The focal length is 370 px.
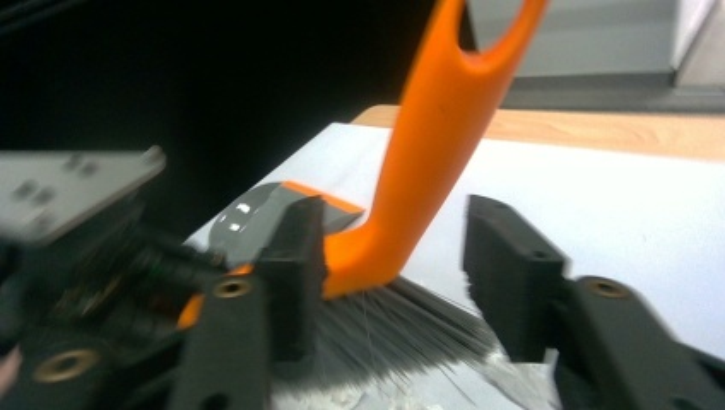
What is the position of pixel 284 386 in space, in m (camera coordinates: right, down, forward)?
(-0.060, 0.143, 0.292)

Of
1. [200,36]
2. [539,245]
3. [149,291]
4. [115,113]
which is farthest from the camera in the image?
[200,36]

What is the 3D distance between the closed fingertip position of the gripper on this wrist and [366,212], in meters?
0.310

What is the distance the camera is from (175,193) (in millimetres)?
691

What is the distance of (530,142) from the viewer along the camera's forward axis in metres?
0.427

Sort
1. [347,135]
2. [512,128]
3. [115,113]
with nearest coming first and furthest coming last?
[512,128], [347,135], [115,113]

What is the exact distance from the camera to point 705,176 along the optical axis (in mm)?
286

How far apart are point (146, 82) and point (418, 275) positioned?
24.50 inches

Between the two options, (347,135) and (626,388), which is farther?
(347,135)

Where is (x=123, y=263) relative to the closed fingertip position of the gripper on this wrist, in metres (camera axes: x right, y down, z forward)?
(-0.122, 0.019, 0.064)

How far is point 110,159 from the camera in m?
0.156

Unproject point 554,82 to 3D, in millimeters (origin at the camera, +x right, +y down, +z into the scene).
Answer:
(866, -551, 1647)

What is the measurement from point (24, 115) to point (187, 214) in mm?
283

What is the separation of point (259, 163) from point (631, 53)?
4.814 ft

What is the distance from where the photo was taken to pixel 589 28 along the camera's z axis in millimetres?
1405

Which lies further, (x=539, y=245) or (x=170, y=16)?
(x=170, y=16)

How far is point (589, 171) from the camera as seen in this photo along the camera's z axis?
33.8 centimetres

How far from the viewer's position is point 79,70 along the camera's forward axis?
0.611 meters

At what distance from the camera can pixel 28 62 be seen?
1.891 feet

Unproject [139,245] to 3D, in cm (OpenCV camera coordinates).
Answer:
(-11.0, 1.9, 18.3)

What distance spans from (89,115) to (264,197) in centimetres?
36.2

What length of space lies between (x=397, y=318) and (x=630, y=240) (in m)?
0.183

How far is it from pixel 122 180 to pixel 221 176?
62.4 centimetres

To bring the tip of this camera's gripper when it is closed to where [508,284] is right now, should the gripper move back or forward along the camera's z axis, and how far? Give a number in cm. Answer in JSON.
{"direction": "back", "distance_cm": 3.4}

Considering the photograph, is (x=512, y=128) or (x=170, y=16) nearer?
(x=512, y=128)

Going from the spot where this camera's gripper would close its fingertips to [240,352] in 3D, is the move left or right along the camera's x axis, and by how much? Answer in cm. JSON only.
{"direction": "left", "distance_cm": 2.7}

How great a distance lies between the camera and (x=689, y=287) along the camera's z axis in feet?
0.757
